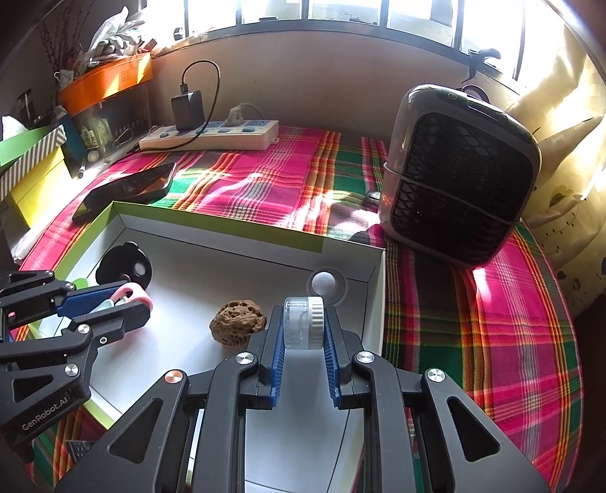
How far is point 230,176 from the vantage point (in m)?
0.253

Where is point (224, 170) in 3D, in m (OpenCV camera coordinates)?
(-0.096, -0.104, 0.266)

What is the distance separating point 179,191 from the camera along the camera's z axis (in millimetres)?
231

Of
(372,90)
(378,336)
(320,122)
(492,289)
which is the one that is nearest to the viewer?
(378,336)

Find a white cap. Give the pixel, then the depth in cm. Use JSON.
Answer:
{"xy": [303, 322], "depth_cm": 10.5}

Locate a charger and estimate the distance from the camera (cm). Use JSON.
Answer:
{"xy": [187, 110], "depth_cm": 28.9}

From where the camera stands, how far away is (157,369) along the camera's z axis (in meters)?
0.110

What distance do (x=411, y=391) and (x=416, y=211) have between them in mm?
127

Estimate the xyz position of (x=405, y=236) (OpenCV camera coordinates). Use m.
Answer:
(0.081, -0.014, 0.171)

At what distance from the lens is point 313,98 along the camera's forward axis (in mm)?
364

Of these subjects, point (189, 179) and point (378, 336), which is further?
point (189, 179)

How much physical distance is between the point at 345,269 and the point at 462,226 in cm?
9.3

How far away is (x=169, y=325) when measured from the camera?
0.430 feet

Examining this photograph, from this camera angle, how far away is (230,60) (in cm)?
33.4

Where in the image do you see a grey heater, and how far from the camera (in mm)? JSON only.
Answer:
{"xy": [458, 178], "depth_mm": 122}

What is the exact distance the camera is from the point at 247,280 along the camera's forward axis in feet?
0.514

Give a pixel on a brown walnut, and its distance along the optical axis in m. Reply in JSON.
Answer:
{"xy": [238, 321], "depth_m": 0.108}

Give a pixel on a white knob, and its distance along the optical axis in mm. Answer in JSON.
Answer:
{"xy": [325, 283], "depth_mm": 123}

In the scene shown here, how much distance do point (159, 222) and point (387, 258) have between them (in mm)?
190

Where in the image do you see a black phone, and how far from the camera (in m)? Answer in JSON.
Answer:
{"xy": [129, 188], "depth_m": 0.226}

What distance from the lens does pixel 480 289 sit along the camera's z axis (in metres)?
0.159

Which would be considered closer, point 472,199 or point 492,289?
point 472,199

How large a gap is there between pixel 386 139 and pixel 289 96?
0.656ft
